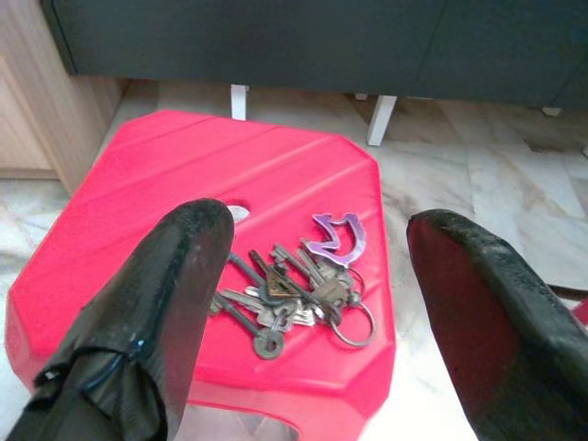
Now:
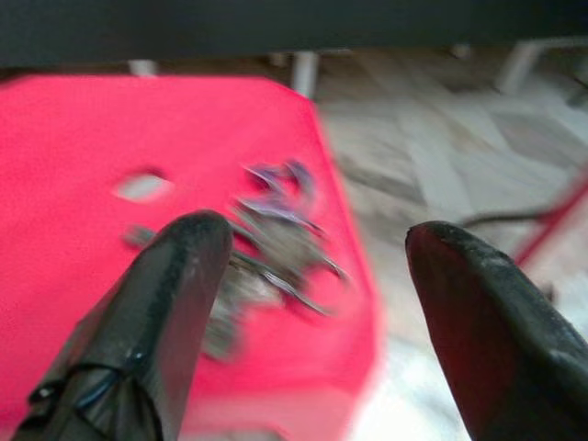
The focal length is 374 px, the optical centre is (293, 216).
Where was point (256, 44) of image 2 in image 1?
[342, 84]
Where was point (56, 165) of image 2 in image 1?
[173, 187]
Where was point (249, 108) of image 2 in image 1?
[323, 161]
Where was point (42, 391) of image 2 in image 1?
on the gripper
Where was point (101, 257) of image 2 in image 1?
hidden
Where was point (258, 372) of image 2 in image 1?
[292, 375]
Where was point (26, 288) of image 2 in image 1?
hidden
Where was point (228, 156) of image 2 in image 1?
[299, 201]
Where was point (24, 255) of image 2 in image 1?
hidden
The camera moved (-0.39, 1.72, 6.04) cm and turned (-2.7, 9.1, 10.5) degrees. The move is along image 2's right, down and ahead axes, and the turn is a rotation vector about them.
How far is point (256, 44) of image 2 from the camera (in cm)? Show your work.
In image 1: (342, 84)
Lens distortion: small
Without the rotation = (342, 84) rotated by (2.7, -9.1, -10.5) degrees = (256, 63)
Shift in y = 63 - 44 = 19 px
Pixels from centre = 63 - 216 = -153 px
Depth = (focal length * move down - pixels from centre * move ahead) / shift = (374 * 1.72 - (-153) * 6.04) / 19 = (643.28 - (-924.12)) / 19 = 1567.4 / 19 = 82.5 cm
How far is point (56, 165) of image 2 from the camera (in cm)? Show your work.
In image 1: (173, 187)
Lens distortion: small
Without the rotation = (173, 187) rotated by (2.7, -9.1, -10.5) degrees = (98, 196)
Shift in x = 98 - 56 = 42 px
Pixels from centre = 98 - 293 = -195 px
Depth = (focal length * move right - pixels from centre * move ahead) / shift = (374 * (-0.39) - (-195) * 6.04) / 42 = (-145.86 - (-1177.8)) / 42 = 1031.94 / 42 = 24.6 cm
